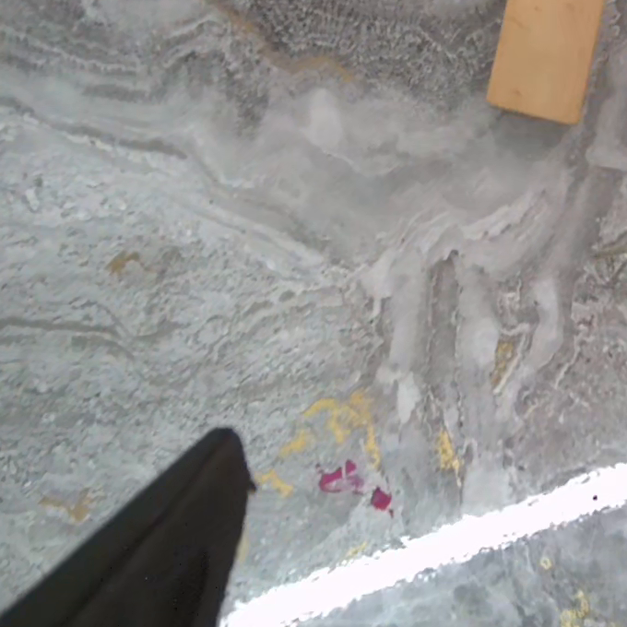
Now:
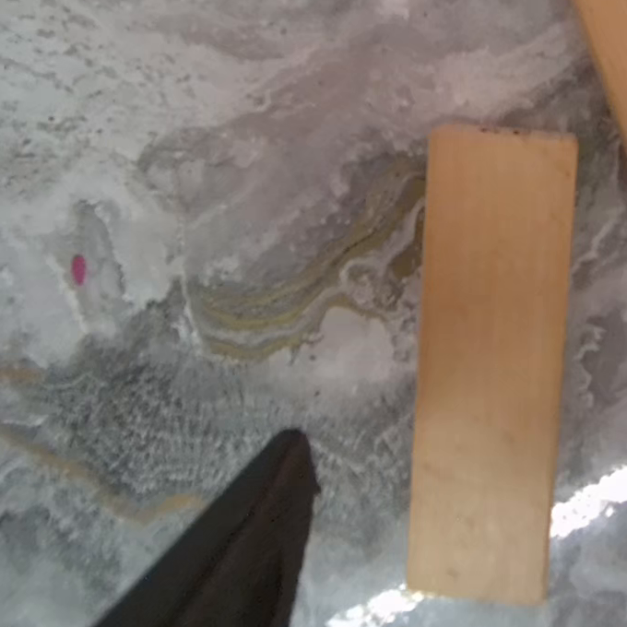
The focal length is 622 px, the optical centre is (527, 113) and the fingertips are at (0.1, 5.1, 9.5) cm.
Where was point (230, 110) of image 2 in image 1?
out of view
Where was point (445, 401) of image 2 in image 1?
out of view
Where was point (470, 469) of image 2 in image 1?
[541, 25]
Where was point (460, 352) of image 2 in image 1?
out of view
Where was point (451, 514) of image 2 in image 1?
[523, 54]
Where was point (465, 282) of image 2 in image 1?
out of view
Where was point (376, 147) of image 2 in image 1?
out of view
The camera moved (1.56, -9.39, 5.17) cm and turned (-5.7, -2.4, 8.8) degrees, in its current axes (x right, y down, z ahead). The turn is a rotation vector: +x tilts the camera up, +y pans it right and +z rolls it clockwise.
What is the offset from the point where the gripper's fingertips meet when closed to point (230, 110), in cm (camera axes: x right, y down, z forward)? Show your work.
Match in image 1: out of view, so can't triangulate
Depth by eye ≈ 11.7 cm
Right of the camera = (x - centre x) · depth / focal length = (230 - 527) · 11.7 / 622 = -5.6 cm
Down from the camera = (y - centre y) · depth / focal length = (110 - 113) · 11.7 / 622 = -0.1 cm
Offset = (right, down, depth) - fingertips = (-5.6, -0.1, 11.7) - (0.1, 5.1, 9.5) = (-5.7, -5.2, 2.2) cm
Would closing now pinch that exact spot? no
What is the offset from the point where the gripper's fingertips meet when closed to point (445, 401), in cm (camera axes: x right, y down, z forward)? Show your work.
Match in image 1: out of view, so can't triangulate
Depth by eye ≈ 10.4 cm
Right of the camera ≈ -1.4 cm
Down from the camera ≈ 4.5 cm
Offset = (right, down, depth) - fingertips = (-1.4, 4.5, 10.4) - (0.1, 5.1, 9.5) = (-1.5, -0.6, 0.9) cm
Would closing now pinch that exact spot? maybe
